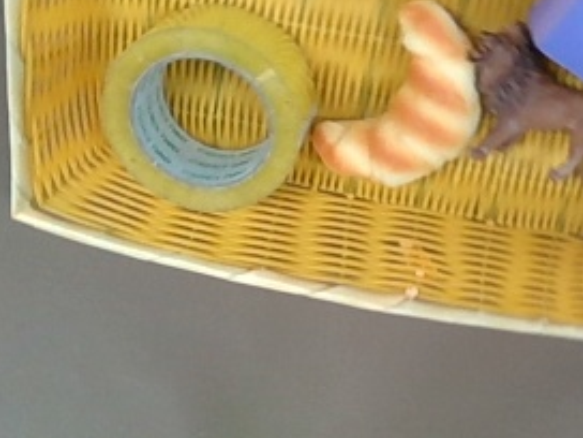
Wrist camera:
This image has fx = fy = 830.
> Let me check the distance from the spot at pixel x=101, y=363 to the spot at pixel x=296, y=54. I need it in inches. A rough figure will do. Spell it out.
Eleven inches.
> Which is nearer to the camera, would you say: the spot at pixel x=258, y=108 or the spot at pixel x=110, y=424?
The spot at pixel x=258, y=108.
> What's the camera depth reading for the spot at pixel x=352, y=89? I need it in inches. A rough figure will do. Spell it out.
Twenty inches.
